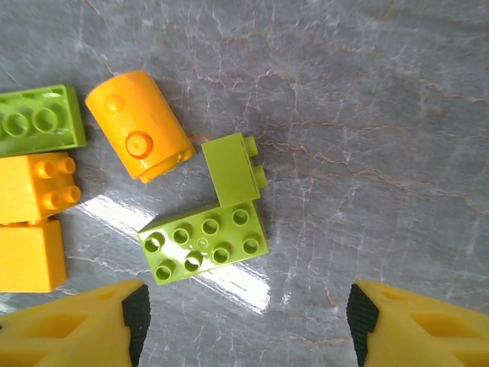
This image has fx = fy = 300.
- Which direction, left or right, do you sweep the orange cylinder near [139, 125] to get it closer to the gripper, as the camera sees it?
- Right
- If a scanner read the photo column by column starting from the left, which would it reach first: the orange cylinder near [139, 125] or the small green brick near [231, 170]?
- The orange cylinder
